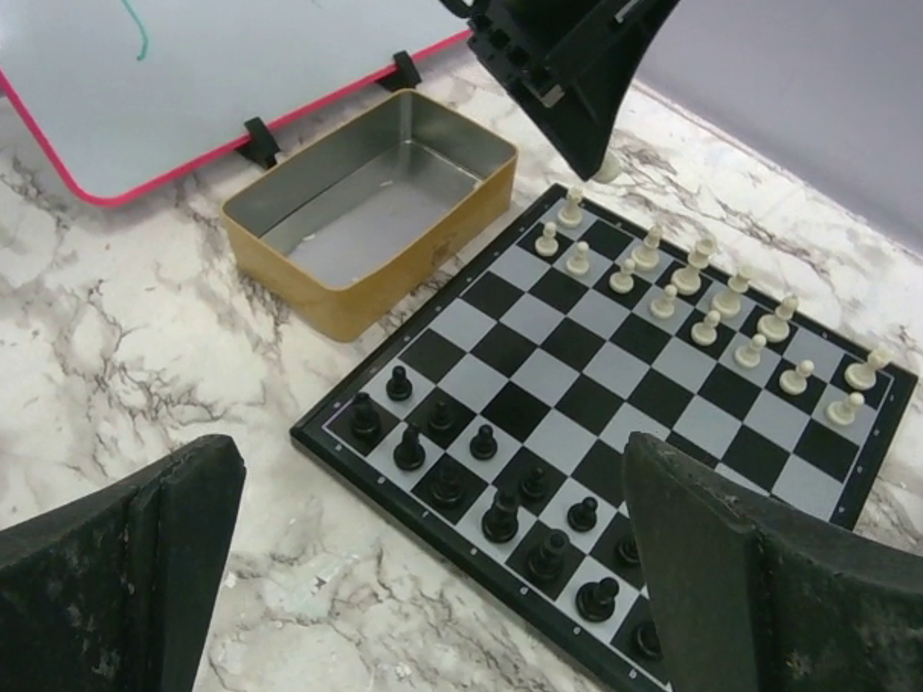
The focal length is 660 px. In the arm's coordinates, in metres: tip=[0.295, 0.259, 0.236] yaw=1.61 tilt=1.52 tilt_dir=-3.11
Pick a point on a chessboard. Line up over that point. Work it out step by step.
Chessboard: pixel (589, 340)
Spot straight below the gripper: (412, 673)
Error right in the image ≈ 0.107 m
Error up in the image ≈ 0.194 m
Image right, in the arm's axes = (cos(yaw), sin(yaw)) = (cos(1.61), sin(1.61)) = (-0.039, 0.999)
Image up, in the arm's axes = (-sin(yaw), cos(yaw)) = (-0.999, -0.039)
Move = error right × image right + error up × image up = 0.107 × (-0.039, 0.999) + 0.194 × (-0.999, -0.039) = (-0.198, 0.099) m
Target = tip + move = (0.295, 0.259) + (-0.198, 0.099) = (0.097, 0.358) m
Length of the move = √((-0.198)² + 0.099²) = 0.221 m
Already lined up (within 0.02 m)? 0.221 ≥ 0.02, so no
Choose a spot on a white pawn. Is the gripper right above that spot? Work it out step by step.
White pawn: pixel (797, 375)
Spot straight below the gripper: (412, 673)
Error right in the image ≈ 0.234 m
Error up in the image ≈ 0.167 m
Image right, in the arm's axes = (cos(yaw), sin(yaw)) = (cos(1.61), sin(1.61)) = (-0.039, 0.999)
Image up, in the arm's axes = (-sin(yaw), cos(yaw)) = (-0.999, -0.039)
Move = error right × image right + error up × image up = 0.234 × (-0.039, 0.999) + 0.167 × (-0.999, -0.039) = (-0.176, 0.227) m
Target = tip + move = (0.295, 0.259) + (-0.176, 0.227) = (0.119, 0.486) m
Length of the move = √((-0.176)² + 0.227²) = 0.287 m
Lined up (within 0.02 m)? 0.287 ≥ 0.02, so no
